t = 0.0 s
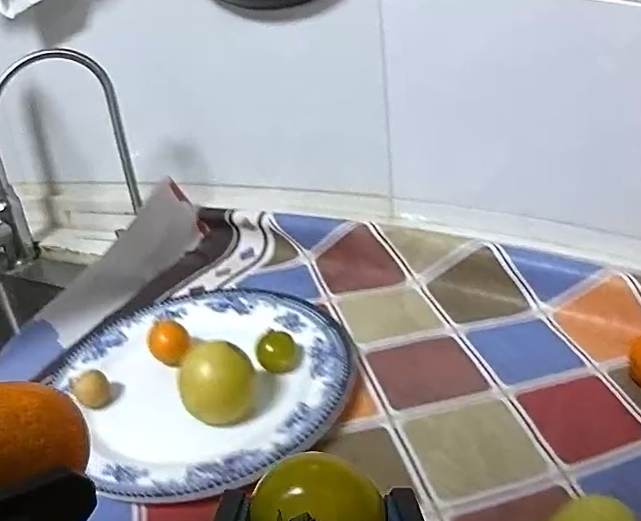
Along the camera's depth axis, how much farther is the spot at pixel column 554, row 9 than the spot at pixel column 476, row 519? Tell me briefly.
10.2 centimetres farther.
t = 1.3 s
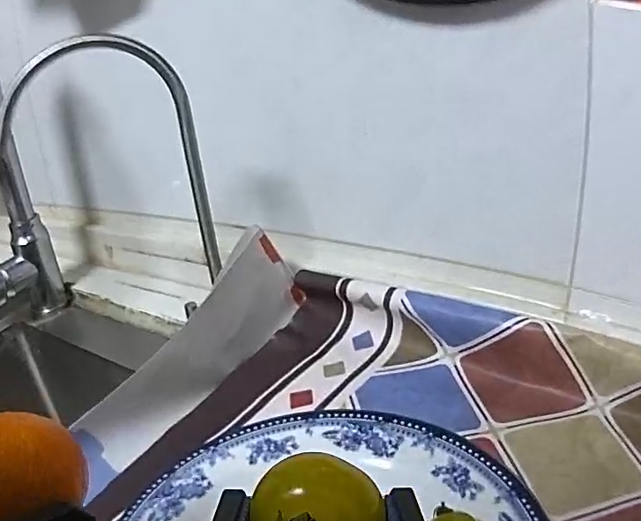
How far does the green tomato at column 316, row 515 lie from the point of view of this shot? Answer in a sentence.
It's roughly 10.2 centimetres from the lens.
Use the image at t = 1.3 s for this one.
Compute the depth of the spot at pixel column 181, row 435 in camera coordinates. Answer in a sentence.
The spot at pixel column 181, row 435 sits about 32.8 centimetres away.
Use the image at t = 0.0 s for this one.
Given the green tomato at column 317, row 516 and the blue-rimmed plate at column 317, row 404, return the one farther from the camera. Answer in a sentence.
My answer is the blue-rimmed plate.
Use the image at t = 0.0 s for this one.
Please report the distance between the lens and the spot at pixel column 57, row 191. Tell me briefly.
Around 71.7 centimetres.
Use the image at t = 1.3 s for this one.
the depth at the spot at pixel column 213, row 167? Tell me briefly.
Somewhere near 46.5 centimetres.
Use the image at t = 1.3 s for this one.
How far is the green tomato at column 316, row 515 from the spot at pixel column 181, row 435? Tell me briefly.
Around 24.9 centimetres, point to point.
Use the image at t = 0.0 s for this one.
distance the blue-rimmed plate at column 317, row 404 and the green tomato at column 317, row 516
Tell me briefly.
Just about 21.7 centimetres.
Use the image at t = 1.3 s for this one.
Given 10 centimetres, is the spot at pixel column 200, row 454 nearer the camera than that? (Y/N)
N
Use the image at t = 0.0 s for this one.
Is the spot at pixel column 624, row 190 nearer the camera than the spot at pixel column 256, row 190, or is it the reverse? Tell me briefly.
Going with the spot at pixel column 624, row 190.
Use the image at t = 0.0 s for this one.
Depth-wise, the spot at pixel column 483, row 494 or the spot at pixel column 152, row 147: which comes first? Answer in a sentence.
The spot at pixel column 483, row 494 sits closer.
